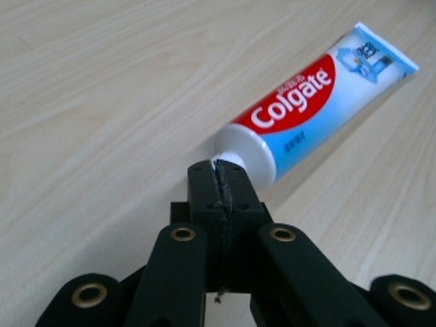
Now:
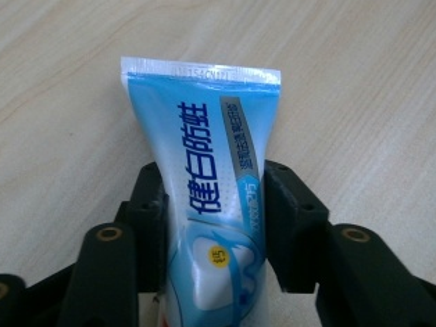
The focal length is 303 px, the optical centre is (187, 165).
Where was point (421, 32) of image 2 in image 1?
[397, 25]
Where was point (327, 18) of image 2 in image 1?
[352, 14]
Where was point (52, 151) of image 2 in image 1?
[230, 36]
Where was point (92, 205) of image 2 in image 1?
[253, 57]
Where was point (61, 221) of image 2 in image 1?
[239, 60]
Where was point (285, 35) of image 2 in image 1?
[334, 16]
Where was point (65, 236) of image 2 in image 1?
[242, 66]
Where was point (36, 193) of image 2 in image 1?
[225, 49]
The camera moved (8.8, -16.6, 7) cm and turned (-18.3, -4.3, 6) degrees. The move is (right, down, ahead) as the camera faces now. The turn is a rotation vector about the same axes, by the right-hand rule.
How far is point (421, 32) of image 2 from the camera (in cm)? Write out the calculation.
In image 1: (397, 25)
Lens distortion: small
Without the rotation = (397, 25) rotated by (18.3, 4.3, -6) degrees = (470, -169)
Disparity in y = -169 - 32 = -201 px
Pixels from centre = -169 - 165 = -334 px
Depth = (focal length · move down - pixels from centre · move ahead) / disparity = (303 · (-16.6) - (-334) · 7) / (-201) = (-5029.8 - (-2338)) / (-201) = -2691.8 / (-201) = 13.4 cm
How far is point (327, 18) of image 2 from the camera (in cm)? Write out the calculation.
In image 1: (352, 14)
Lens distortion: small
Without the rotation = (352, 14) rotated by (18.3, 4.3, -6) degrees = (407, -176)
Disparity in y = -176 - 18 = -194 px
Pixels from centre = -176 - 165 = -341 px
Depth = (focal length · move down - pixels from centre · move ahead) / disparity = (303 · (-16.6) - (-341) · 7) / (-194) = (-5029.8 - (-2387)) / (-194) = -2642.8 / (-194) = 13.6 cm
